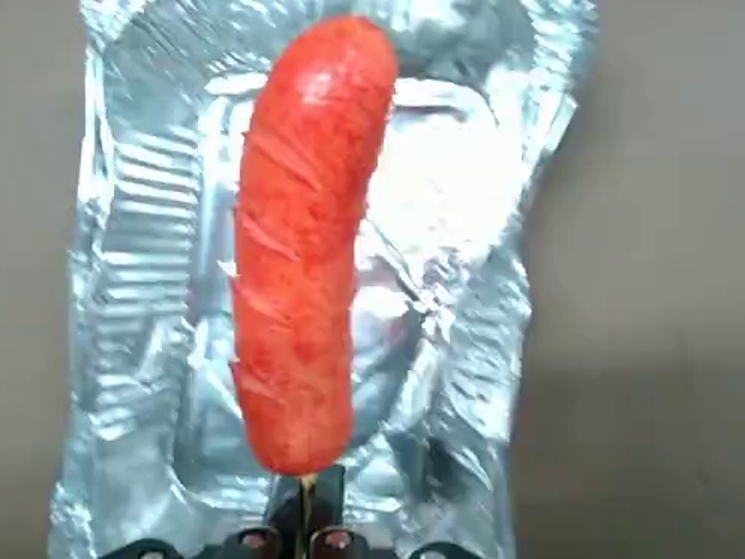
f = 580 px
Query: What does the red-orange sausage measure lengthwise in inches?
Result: ~3.2 in
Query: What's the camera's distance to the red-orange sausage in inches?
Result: ~4.0 in
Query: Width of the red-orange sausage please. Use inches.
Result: ~0.8 in
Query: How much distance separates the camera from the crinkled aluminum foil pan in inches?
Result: ~7.3 in
